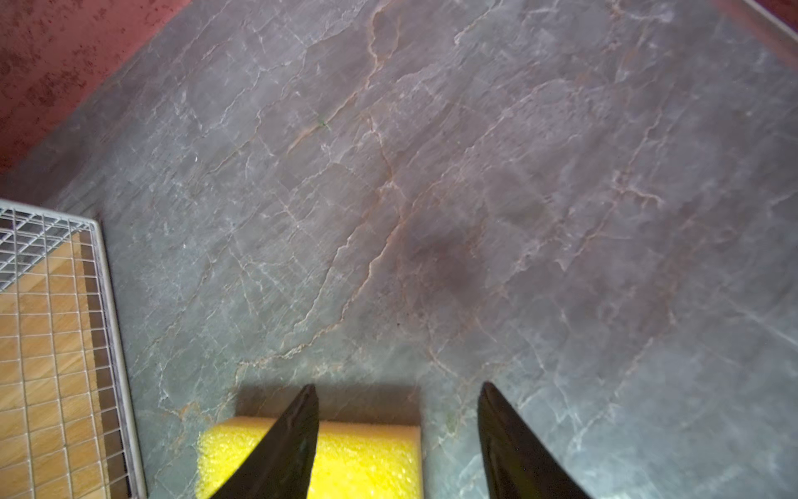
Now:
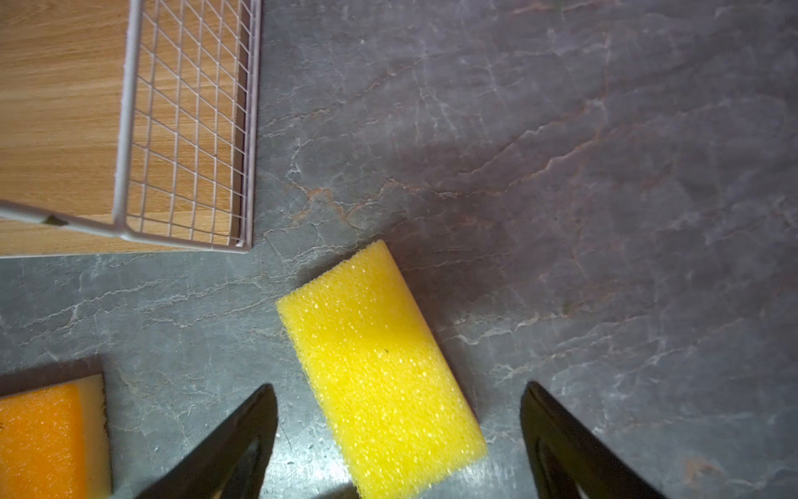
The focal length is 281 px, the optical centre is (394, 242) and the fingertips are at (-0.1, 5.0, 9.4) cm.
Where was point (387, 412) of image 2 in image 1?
out of view
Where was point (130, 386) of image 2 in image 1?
out of view
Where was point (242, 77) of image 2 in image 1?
[98, 338]
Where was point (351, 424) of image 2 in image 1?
out of view
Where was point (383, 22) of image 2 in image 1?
[195, 219]
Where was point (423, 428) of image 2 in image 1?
out of view
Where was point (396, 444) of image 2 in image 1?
out of view
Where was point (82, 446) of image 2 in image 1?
out of view
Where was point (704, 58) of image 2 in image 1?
[464, 86]
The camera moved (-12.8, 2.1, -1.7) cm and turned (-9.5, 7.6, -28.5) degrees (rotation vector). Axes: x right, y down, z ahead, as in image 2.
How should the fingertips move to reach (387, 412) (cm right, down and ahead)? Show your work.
In image 1: out of view, so can't triangulate
Depth ≈ 14.0 cm
Right of the camera ≈ -0.3 cm
Down from the camera ≈ 7.9 cm
From the fingertips = (right, down, depth) − fingertips = (-0.3, 7.9, 14.0) − (-0.1, 5.0, 9.4) = (-0.2, 2.9, 4.6) cm
Between the fingers? no
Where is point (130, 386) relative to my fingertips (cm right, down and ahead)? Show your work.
In image 1: out of view, so can't triangulate
Depth ≈ 17.7 cm
Right of the camera ≈ -16.7 cm
Down from the camera ≈ 8.6 cm
From the fingertips = (right, down, depth) − fingertips = (-16.7, 8.6, 17.7) − (-0.1, 5.0, 9.4) = (-16.6, 3.6, 8.3) cm
Between the fingers? no
